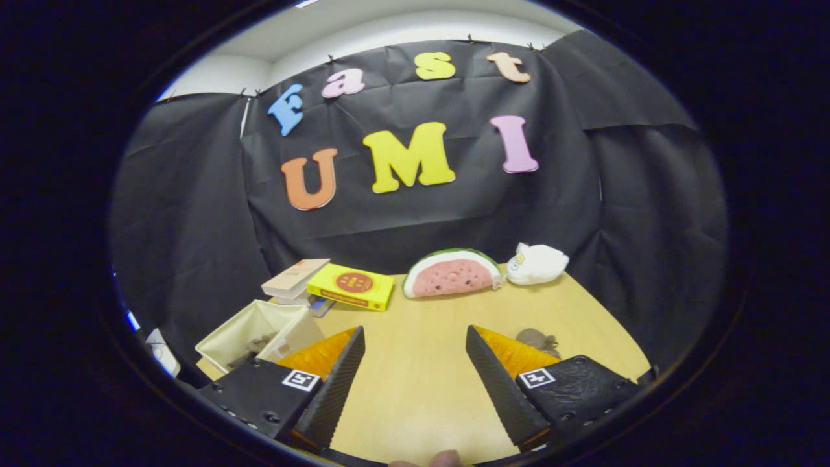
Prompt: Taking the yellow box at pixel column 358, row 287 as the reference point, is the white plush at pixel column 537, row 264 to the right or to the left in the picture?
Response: right

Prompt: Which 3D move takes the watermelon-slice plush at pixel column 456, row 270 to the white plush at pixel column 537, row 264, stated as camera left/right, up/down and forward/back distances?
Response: right 24.6 cm; up 1.5 cm; back 4.7 cm

